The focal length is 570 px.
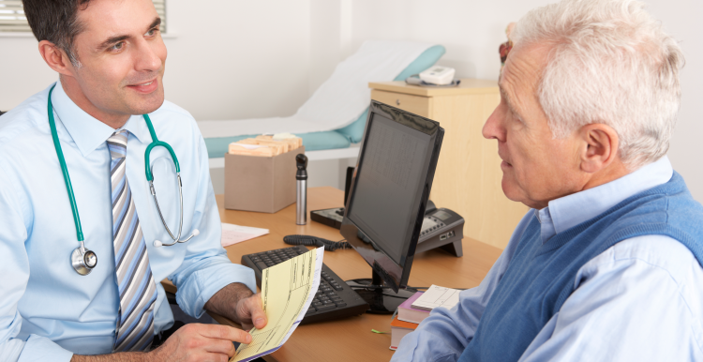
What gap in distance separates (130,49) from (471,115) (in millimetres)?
1988

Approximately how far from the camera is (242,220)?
2.01 m

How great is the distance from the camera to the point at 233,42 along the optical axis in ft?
15.9

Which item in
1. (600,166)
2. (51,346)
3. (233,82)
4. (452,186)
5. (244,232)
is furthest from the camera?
(233,82)

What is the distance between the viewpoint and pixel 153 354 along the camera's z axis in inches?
43.8

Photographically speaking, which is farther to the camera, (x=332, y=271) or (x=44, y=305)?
(x=332, y=271)

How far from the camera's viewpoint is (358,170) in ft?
4.91

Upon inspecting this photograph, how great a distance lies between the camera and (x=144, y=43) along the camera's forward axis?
125 cm

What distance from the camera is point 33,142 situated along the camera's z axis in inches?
46.1

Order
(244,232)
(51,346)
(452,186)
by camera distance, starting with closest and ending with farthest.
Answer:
(51,346)
(244,232)
(452,186)

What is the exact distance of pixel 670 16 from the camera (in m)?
2.39

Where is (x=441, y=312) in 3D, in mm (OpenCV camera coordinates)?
(177, 258, 1119)

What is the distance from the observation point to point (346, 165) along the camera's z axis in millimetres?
4773

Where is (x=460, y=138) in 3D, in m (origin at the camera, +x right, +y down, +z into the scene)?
(0.55, -0.22, 2.90)

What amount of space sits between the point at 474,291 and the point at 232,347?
0.48 meters

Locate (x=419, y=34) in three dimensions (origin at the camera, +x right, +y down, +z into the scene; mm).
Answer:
(474, -1023, 3984)

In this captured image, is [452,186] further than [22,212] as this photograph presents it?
Yes

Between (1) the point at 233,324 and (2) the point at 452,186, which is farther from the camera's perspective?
(2) the point at 452,186

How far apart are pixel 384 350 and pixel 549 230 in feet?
1.52

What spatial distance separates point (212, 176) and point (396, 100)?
1.99 m

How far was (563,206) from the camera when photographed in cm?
80

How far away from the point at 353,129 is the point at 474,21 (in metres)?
1.00

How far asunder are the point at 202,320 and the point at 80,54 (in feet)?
2.55
